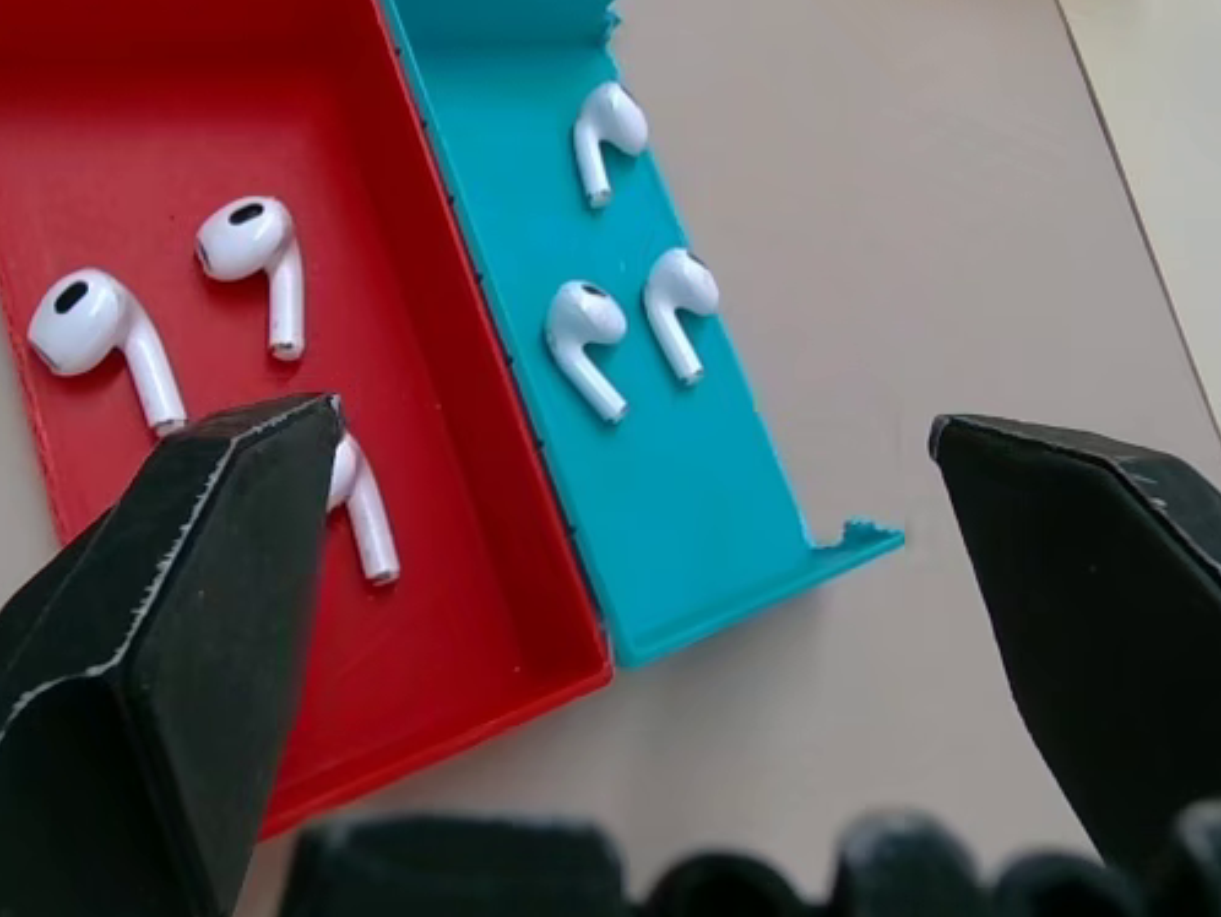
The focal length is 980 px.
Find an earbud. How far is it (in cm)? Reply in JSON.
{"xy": [87, 317], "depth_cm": 15.2}
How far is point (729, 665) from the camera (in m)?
0.19
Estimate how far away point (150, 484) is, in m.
0.07
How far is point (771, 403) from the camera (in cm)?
22.5
